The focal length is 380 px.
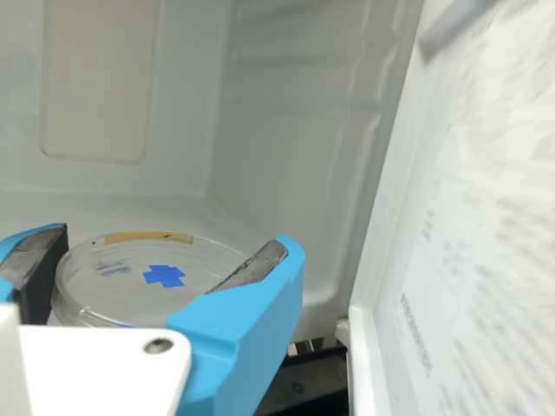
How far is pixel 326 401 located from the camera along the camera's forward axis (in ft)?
0.886

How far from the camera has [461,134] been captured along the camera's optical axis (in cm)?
14.1

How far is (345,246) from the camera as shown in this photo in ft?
0.955

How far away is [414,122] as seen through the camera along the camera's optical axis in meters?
0.225

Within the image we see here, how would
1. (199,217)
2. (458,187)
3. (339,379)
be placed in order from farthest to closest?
(199,217), (339,379), (458,187)

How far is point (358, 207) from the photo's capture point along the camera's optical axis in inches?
11.09

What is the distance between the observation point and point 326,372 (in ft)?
0.949

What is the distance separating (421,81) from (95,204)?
36.5 centimetres

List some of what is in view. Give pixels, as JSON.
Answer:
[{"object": "petri dish", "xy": [131, 290]}]

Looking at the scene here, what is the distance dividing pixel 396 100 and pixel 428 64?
0.136 ft

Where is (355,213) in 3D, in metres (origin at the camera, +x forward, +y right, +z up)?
(0.284, 0.056, -0.004)

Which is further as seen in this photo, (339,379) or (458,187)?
(339,379)

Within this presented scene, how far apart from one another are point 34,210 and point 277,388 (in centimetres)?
30.4

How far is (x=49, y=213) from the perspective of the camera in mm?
391

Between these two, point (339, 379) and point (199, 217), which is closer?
point (339, 379)

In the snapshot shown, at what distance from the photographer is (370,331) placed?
0.767 feet

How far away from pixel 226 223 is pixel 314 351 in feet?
0.647

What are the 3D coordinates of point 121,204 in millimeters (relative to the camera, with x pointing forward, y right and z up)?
(447, -187, 4)
